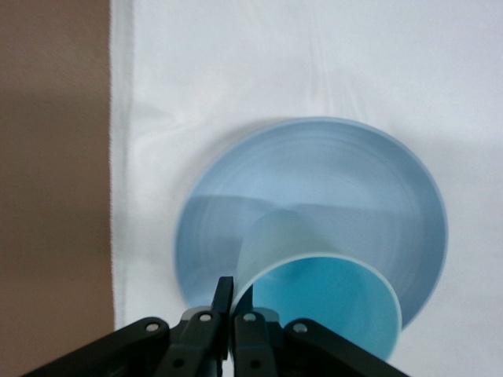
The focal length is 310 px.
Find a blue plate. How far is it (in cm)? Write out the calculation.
Position in the image: (339, 172)
Opposite edges: (185, 204), (446, 229)
Apparent size = √((446 - 185)² + (229 - 204)²) = 262 px
Real size ≈ 19.8 cm
Depth = focal length · real size / apparent size = 310 · 19.8 / 262 = 23.4 cm
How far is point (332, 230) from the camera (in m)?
0.23
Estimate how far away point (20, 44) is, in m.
0.20
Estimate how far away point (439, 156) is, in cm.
22.7
